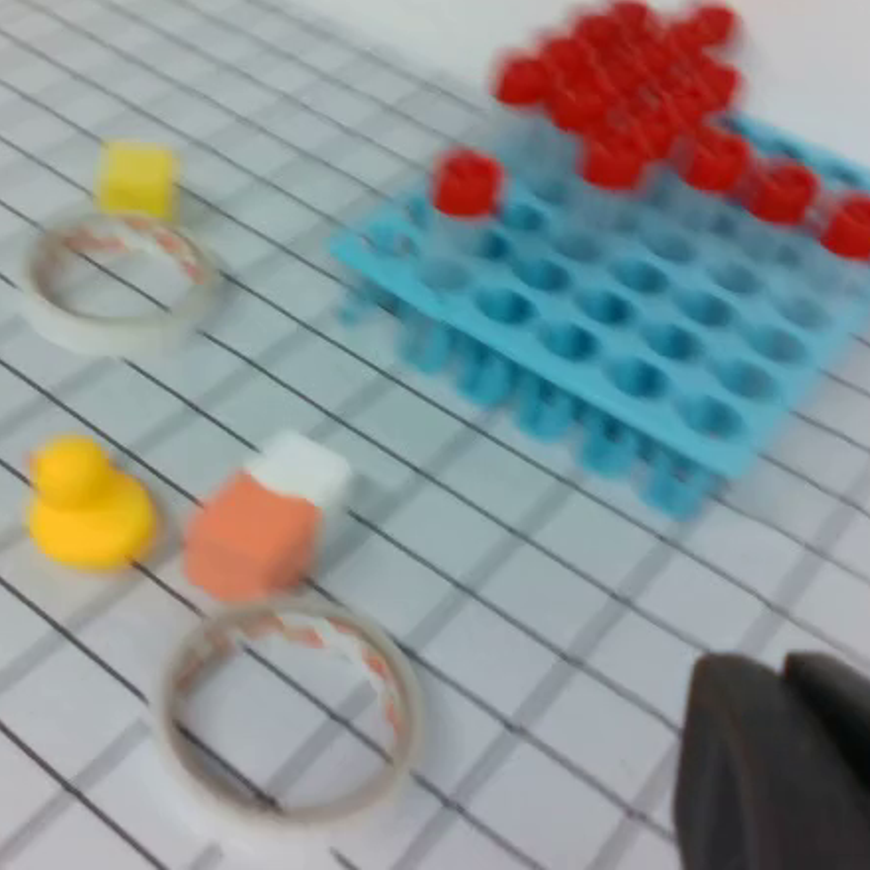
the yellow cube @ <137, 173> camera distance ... 582 millimetres
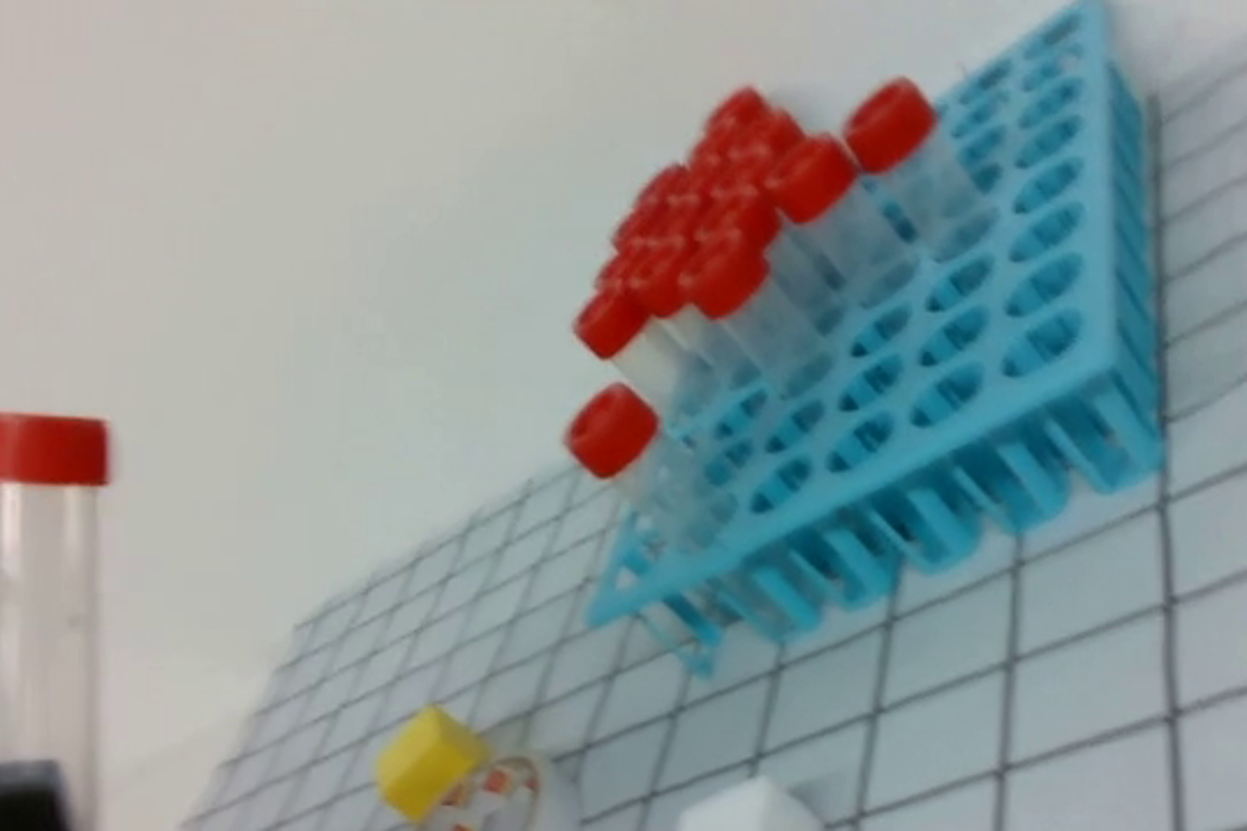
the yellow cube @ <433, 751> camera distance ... 542 millimetres
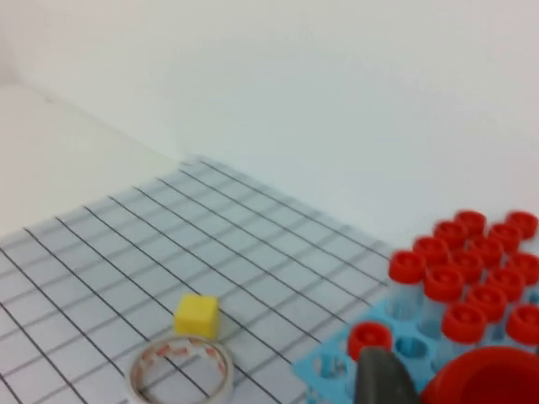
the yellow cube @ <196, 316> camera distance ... 512 millimetres
